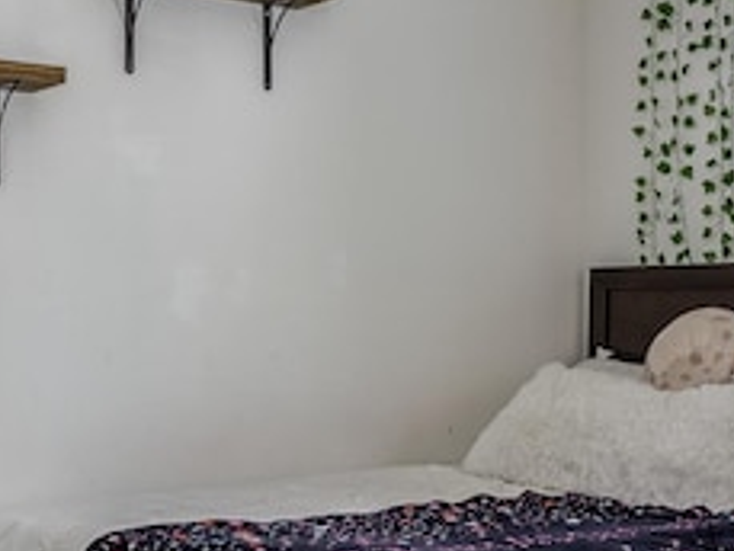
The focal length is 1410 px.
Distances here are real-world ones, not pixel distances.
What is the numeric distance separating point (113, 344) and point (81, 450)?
258mm

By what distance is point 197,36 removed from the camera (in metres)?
3.48

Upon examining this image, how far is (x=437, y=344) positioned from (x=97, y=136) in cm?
114

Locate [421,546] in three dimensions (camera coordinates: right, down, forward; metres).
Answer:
(0.10, 0.47, 2.44)

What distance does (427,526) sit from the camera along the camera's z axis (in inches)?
106

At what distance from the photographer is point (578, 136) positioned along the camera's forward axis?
4.25 metres

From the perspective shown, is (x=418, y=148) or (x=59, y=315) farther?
(x=418, y=148)

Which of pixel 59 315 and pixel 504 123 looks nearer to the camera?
pixel 59 315

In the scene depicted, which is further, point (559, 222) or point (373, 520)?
point (559, 222)

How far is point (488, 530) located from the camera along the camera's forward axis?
2661 mm

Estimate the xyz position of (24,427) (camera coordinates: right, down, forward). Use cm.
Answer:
(-78, 35, 318)

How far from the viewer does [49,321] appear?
3.23 meters

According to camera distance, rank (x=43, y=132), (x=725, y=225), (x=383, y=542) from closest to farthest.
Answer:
(x=383, y=542)
(x=43, y=132)
(x=725, y=225)

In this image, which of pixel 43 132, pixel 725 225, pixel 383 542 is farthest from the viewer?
pixel 725 225

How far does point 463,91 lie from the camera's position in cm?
397

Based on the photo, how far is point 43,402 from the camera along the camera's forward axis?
10.5 feet

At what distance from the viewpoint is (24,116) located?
3203 mm

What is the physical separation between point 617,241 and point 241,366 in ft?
4.13

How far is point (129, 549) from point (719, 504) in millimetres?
1225

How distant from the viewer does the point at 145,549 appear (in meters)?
2.41

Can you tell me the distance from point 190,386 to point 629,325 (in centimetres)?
131

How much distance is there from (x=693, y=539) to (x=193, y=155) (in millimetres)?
1588

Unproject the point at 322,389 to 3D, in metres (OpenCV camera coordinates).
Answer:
(-0.12, 0.30, 3.67)
